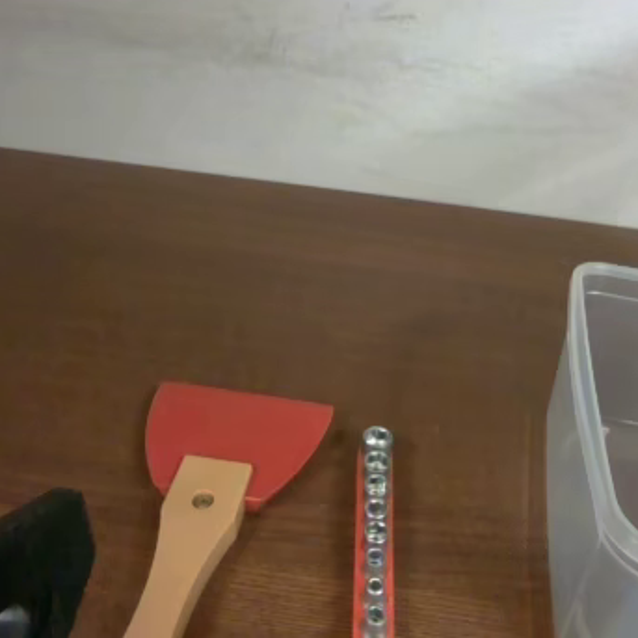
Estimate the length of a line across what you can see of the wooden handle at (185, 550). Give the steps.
True size: about 2.7 cm
Endpoints: (158, 542), (218, 560)
Apparent size = sqrt((218 - 158)^2 + (560 - 542)^2) = 63 px
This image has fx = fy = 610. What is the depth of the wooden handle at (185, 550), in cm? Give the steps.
Depth = focal length * true size / apparent size = 610 * 2.7 / 63 = 26.1 cm
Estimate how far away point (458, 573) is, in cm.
27.4
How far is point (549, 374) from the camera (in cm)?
40.6
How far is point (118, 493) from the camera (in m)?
0.29
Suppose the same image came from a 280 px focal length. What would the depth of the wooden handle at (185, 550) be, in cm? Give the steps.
Depth = focal length * true size / apparent size = 280 * 2.7 / 63 = 12.0 cm
